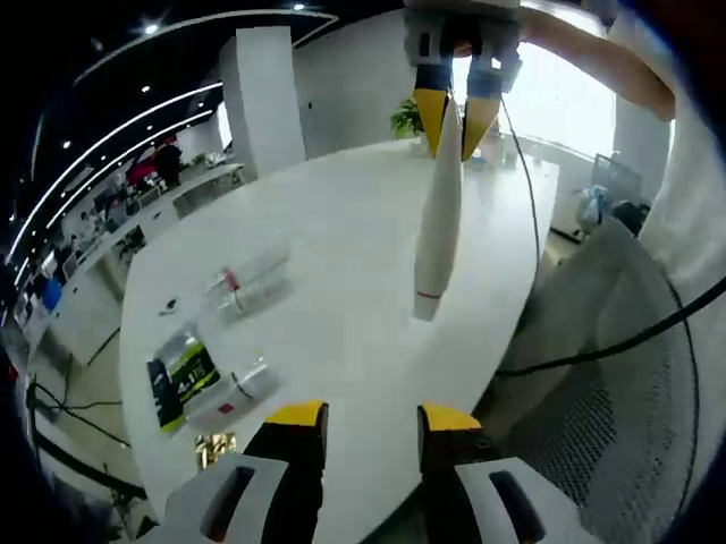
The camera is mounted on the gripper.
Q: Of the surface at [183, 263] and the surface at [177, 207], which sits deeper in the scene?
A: the surface at [177, 207]
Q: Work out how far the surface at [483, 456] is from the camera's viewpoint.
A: roughly 2.4 inches
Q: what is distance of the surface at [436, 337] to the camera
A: roughly 11.8 inches
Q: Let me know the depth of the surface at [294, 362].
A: roughly 10.4 inches
